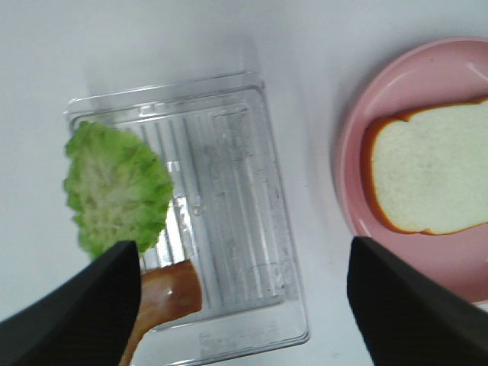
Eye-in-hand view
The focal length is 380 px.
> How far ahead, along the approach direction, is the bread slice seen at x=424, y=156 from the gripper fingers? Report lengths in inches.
6.9 inches
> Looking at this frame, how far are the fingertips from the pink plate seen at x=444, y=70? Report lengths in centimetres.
27.3 centimetres
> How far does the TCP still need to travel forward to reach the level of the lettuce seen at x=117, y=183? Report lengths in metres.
0.158 metres
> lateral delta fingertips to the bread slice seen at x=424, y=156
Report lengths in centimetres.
14.4 centimetres right
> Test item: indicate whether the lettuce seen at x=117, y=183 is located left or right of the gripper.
left
